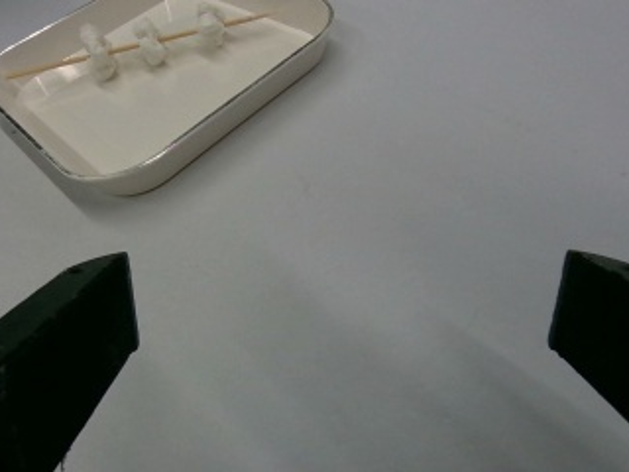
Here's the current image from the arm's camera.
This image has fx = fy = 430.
From where this photo was taken, how far away is the point at (99, 443), in centimeters? Number only.
12.0

What is the direct line distance between the point at (256, 63) and the point at (154, 150), in centimeters? Number only.
7.1

Of the two, the point at (571, 124) and the point at (289, 362), which one is farther back?
point at (571, 124)

Is the point at (154, 150) further away from the camera than the point at (256, 63)?
No.

